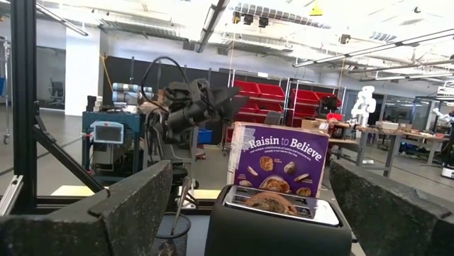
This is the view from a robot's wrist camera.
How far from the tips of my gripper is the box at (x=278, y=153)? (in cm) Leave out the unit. 40.8
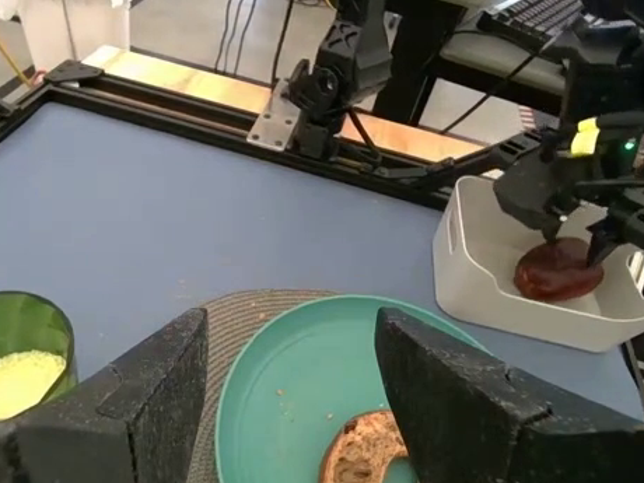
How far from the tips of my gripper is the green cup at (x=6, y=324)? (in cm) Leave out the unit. 25.4
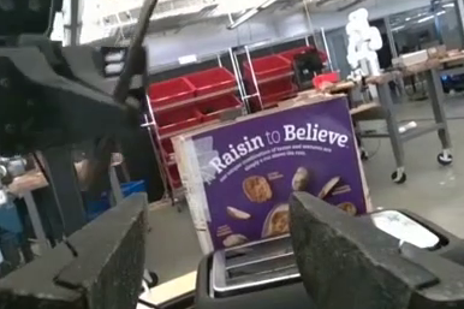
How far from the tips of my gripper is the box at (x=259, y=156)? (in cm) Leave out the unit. 34.8
